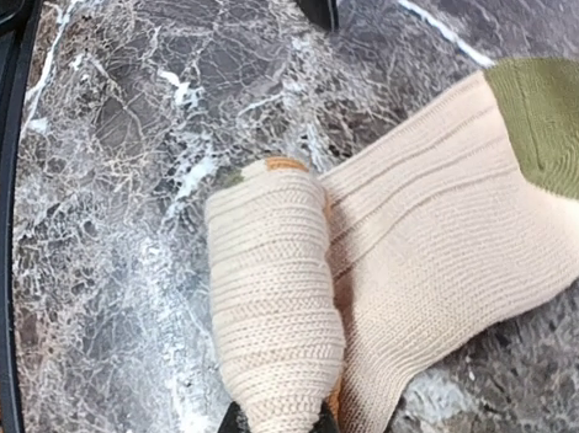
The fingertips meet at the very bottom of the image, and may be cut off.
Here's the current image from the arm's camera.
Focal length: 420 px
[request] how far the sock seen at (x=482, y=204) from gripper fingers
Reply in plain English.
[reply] I estimate 8.3 centimeters.
